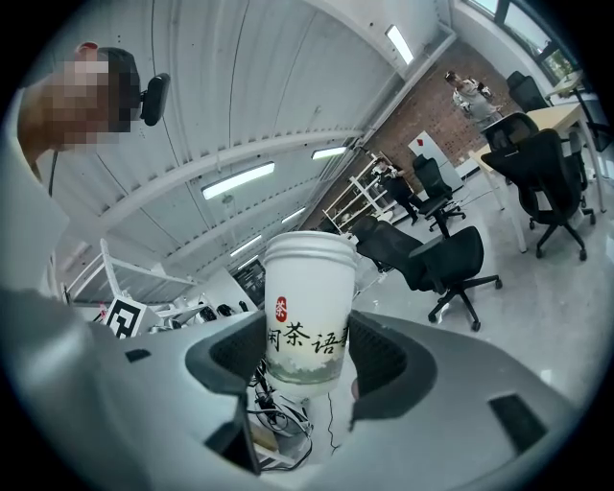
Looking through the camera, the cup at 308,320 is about 7.1 centimeters away.
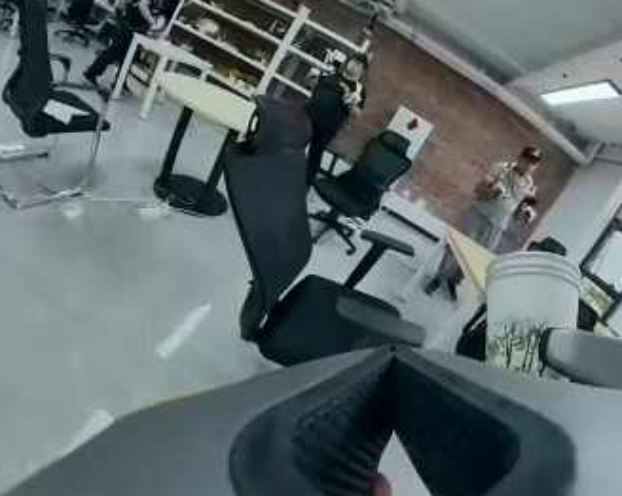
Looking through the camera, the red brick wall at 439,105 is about 386.1 centimeters away.
